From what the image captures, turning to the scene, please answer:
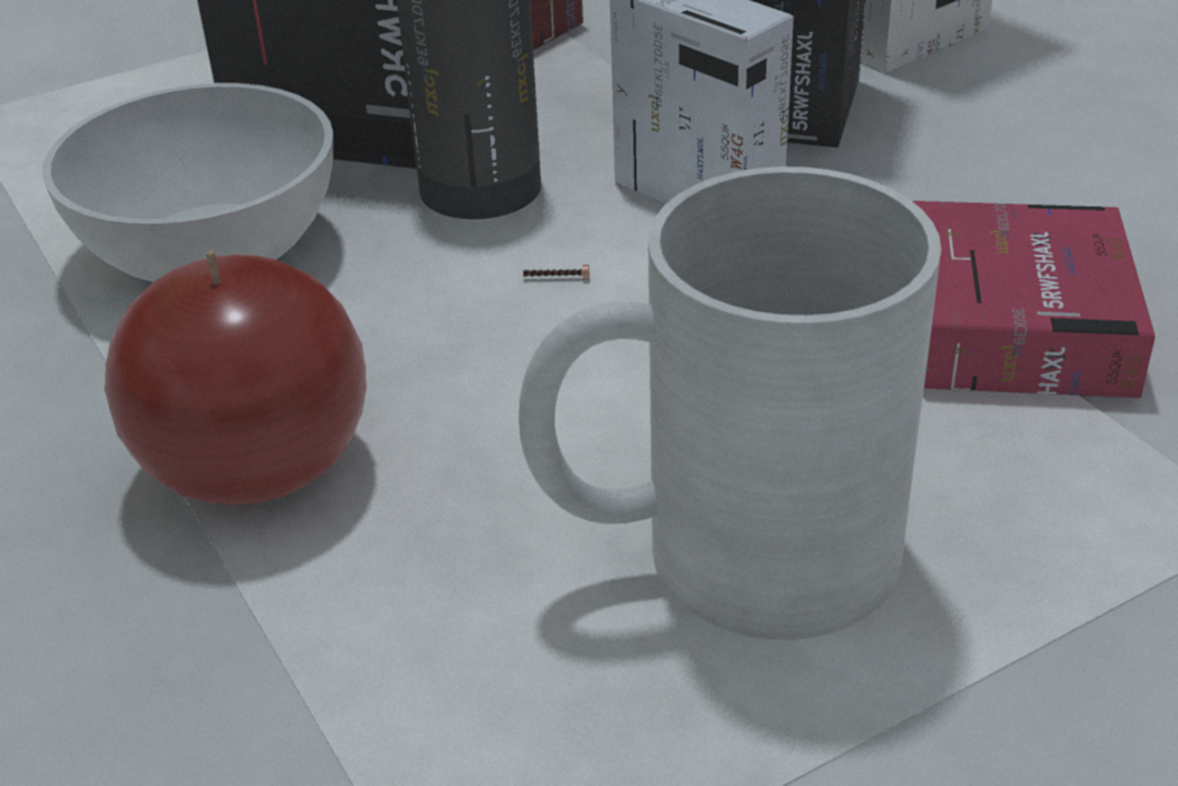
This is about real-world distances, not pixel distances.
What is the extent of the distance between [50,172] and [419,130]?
0.14 meters

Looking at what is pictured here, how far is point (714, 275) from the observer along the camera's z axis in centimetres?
43.1

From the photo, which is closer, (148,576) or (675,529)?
(675,529)

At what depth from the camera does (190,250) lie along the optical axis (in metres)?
0.54

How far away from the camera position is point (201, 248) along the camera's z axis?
21.19 inches

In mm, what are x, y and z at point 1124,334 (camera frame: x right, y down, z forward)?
(171, -19, 491)

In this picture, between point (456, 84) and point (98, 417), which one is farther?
point (456, 84)

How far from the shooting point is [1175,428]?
495mm

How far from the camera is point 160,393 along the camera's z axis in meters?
0.44

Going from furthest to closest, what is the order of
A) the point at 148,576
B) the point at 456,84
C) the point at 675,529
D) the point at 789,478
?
the point at 456,84, the point at 148,576, the point at 675,529, the point at 789,478

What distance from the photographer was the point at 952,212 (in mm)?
552

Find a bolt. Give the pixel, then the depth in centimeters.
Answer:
(558, 272), 57.2 centimeters

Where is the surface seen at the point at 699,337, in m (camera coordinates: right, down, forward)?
(0.027, -0.014, 0.376)

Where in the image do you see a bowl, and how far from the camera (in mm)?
(191,176), 618 mm

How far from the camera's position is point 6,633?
1.446 feet

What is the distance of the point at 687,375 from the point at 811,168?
74 mm

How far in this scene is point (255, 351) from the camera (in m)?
0.44

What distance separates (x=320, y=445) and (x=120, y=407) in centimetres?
5.9

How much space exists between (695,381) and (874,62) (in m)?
0.36
